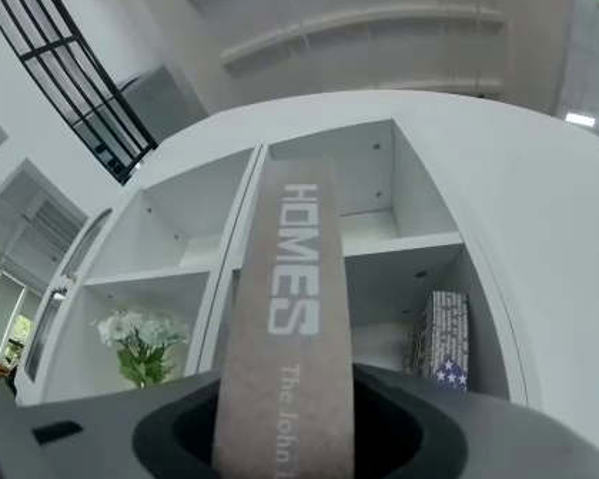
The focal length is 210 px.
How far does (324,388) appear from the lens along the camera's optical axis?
0.210 feet

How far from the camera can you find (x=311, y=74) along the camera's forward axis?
337.2 cm

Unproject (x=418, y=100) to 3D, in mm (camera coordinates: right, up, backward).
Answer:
(618, 742, -963)

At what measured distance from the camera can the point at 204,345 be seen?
19.2cm

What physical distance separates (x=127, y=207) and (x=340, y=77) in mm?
4096

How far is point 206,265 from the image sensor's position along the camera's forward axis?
26.4 cm

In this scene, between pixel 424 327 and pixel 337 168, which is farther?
pixel 337 168

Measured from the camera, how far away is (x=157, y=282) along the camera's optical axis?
11.69 inches

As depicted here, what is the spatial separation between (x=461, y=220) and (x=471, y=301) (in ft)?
0.28

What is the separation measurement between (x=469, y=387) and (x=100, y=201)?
2.27m

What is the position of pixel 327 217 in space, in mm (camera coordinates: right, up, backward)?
(13, 11, -104)

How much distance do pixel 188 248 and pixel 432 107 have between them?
1.23 meters

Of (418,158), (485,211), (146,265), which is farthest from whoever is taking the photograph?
(146,265)

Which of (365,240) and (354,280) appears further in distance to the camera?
(365,240)

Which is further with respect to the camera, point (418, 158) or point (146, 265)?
point (146, 265)

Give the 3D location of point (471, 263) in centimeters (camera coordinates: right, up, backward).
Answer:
(16.2, -1.9, -17.1)

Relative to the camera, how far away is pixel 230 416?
0.182 feet

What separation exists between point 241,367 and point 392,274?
0.21 m

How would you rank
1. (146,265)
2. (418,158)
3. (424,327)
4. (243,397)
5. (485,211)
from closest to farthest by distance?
1. (243,397)
2. (424,327)
3. (418,158)
4. (485,211)
5. (146,265)

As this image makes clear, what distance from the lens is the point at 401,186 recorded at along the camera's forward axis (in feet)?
1.35

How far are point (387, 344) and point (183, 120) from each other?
430.1 cm

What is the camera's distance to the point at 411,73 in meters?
2.99

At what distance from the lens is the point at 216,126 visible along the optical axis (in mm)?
1677
